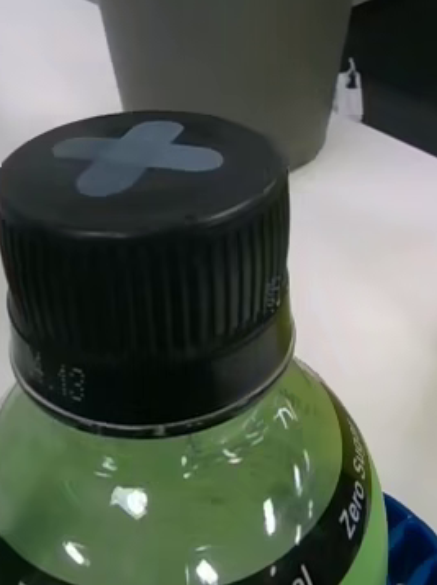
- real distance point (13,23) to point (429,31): 227.2 cm
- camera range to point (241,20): 37.4 cm
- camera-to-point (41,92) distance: 59.1 cm
